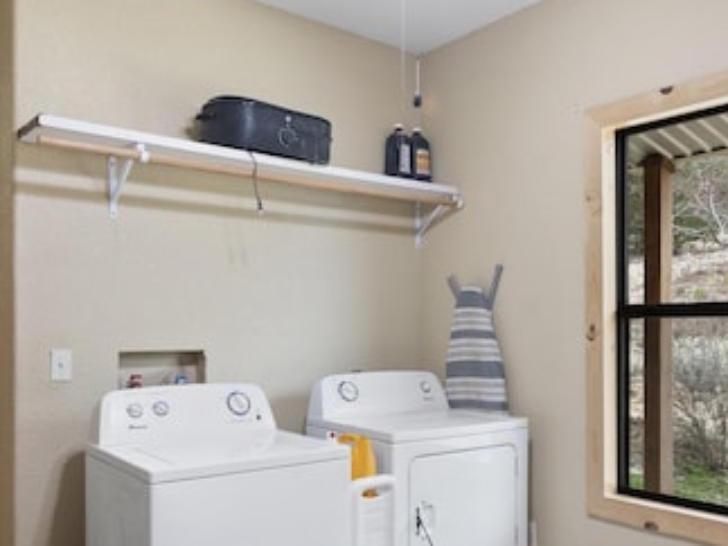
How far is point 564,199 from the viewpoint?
2.99m

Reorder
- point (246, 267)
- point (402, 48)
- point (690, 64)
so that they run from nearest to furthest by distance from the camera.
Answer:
point (690, 64) < point (246, 267) < point (402, 48)

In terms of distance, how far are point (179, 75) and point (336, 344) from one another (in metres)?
1.32

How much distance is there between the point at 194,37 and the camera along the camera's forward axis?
10.0ft

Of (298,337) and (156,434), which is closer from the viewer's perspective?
(156,434)

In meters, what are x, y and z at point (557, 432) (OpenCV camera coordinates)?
(0.82, 0.67, 2.97)

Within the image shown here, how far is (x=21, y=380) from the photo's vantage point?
8.46 ft

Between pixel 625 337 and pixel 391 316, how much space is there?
46.2 inches

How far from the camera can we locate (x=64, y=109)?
2734 mm

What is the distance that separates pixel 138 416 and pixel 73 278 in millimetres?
558

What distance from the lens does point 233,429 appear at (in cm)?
272

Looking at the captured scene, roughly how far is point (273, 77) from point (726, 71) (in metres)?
1.84

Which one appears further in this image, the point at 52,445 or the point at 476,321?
the point at 476,321

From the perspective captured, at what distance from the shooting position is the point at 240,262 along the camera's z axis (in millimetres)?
3112

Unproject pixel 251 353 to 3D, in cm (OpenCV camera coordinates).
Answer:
(-47, 34, 311)

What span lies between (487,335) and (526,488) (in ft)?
2.26

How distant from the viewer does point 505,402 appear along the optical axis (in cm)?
317

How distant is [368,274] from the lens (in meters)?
3.50

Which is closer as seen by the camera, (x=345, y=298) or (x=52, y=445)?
(x=52, y=445)

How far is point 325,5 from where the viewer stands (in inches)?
128

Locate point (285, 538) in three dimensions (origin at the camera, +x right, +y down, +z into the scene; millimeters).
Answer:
(-239, 818, 2215)

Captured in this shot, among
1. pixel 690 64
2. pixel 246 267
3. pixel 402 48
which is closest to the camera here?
pixel 690 64

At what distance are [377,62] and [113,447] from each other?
2201 millimetres
